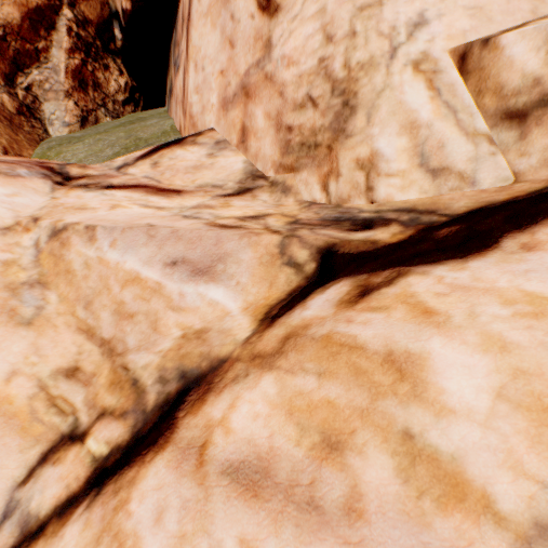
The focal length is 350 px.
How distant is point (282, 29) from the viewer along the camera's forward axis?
5964 millimetres

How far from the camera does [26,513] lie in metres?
2.73

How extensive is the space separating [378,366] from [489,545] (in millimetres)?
1030

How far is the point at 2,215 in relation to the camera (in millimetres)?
5510

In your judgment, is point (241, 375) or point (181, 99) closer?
point (241, 375)

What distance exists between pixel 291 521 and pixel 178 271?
10.0 feet

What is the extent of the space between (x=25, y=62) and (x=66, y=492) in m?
14.3

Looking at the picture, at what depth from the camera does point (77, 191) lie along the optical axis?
256 inches

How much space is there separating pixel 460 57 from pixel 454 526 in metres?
4.98

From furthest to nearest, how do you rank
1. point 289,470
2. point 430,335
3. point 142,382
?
1. point 142,382
2. point 430,335
3. point 289,470

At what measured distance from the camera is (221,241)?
4.27 metres

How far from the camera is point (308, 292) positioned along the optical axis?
3.52m

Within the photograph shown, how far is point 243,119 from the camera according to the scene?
6978 millimetres

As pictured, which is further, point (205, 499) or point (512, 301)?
point (512, 301)

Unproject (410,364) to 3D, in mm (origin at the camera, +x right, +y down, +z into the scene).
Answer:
(887, 601, 2258)

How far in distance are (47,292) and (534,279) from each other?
5422mm

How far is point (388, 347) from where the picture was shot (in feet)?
7.74

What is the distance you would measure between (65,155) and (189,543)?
11951 millimetres

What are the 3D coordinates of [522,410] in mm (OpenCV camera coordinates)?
(1377, 762, 1920)

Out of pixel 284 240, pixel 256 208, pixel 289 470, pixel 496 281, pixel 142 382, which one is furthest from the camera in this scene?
pixel 256 208

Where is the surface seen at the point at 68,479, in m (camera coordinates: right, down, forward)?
(-1.77, 1.77, 2.81)

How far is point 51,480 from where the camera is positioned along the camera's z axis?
2.90m

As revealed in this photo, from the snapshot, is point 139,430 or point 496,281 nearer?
point 496,281
